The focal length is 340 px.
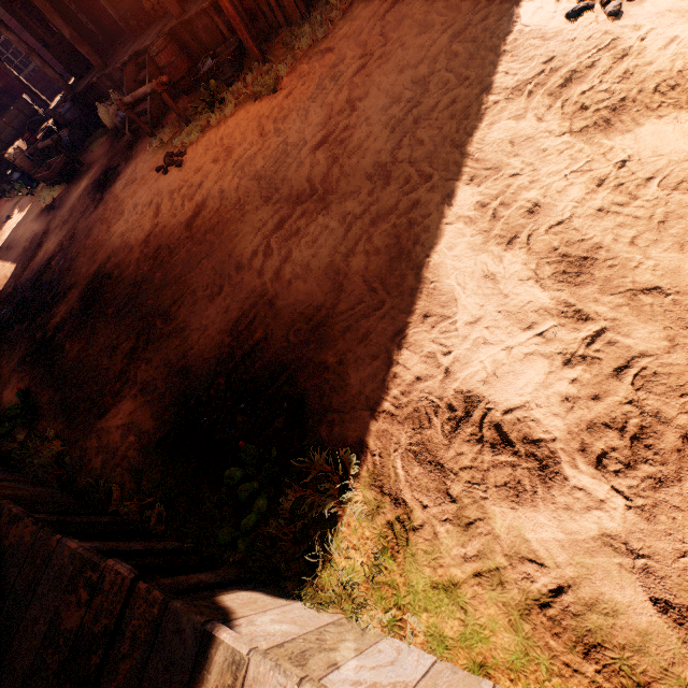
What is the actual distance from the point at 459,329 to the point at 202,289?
3221mm

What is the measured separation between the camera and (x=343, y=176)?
3947 mm

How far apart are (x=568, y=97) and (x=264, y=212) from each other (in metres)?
3.29

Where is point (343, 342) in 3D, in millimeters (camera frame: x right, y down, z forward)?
(-5, -14, 2906)

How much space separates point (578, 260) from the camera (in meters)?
2.29

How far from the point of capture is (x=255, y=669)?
1204 millimetres

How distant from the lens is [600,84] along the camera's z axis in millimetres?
2818

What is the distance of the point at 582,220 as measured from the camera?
2.39 metres

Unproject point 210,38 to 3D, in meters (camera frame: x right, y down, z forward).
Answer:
(-3.01, -6.88, 7.74)

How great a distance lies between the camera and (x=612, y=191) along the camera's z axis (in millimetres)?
2379

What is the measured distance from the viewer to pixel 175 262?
4.95 meters

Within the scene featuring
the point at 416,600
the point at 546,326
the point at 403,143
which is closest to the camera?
the point at 416,600

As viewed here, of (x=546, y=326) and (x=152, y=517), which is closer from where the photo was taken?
(x=546, y=326)

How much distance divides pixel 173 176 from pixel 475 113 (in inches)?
218

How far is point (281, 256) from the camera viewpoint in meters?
3.85

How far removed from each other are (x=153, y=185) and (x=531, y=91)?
662 centimetres

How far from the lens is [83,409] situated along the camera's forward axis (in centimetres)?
438

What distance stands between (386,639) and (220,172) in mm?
6168

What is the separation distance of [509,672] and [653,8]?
4.94 metres

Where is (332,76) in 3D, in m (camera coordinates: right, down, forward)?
(-0.17, -4.04, 5.20)

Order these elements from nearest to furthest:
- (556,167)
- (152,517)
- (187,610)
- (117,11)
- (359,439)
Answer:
(187,610)
(359,439)
(556,167)
(152,517)
(117,11)

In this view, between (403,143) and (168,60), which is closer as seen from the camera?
(403,143)

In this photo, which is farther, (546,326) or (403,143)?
(403,143)
